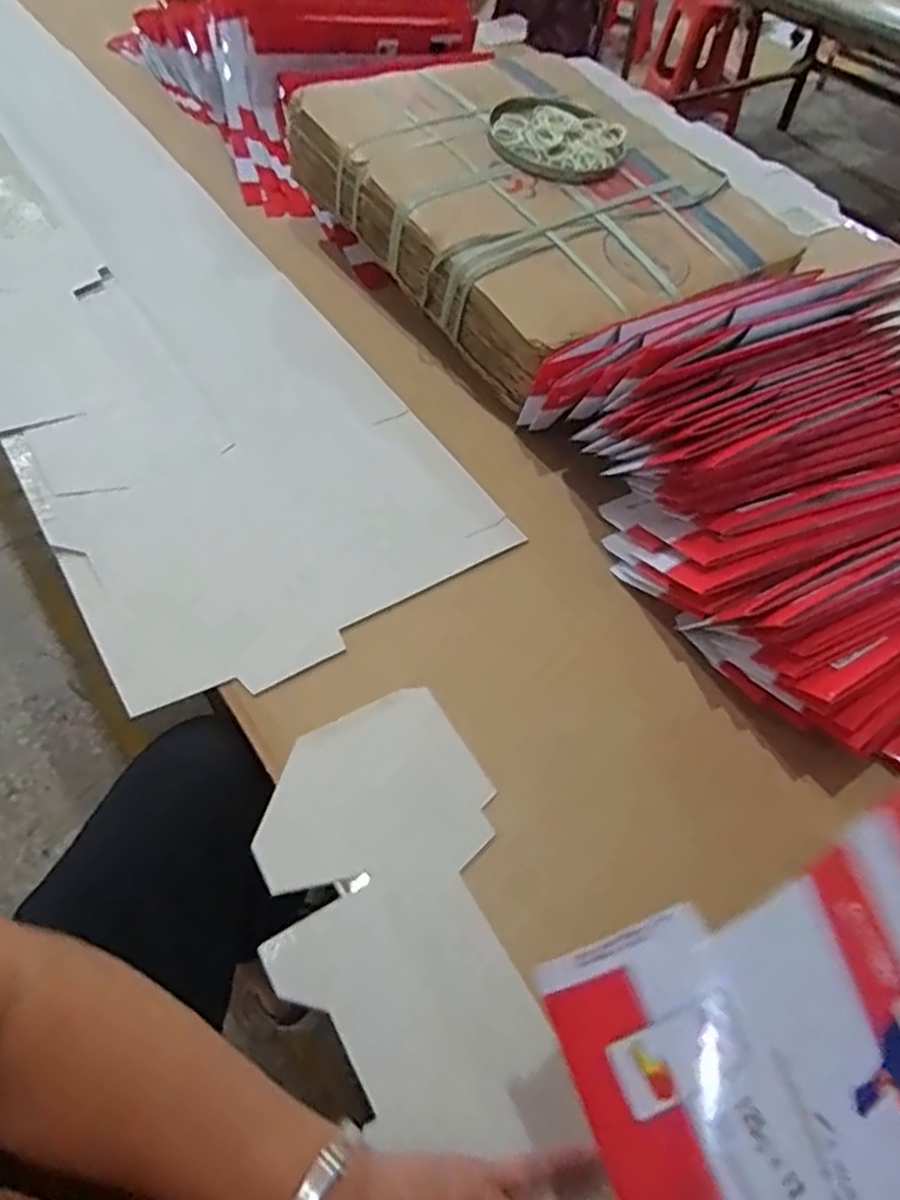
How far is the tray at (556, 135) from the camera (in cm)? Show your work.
Endpoints: (488, 118), (620, 164)
True span ~ 17.6 cm
Span in pixels = sqrt((620 - 488)**2 + (164 - 118)**2) = 140 px
Focal length ~ 700 px
Depth = focal length * true span / span in pixels = 700 * 17.6 / 140 = 88.0 cm
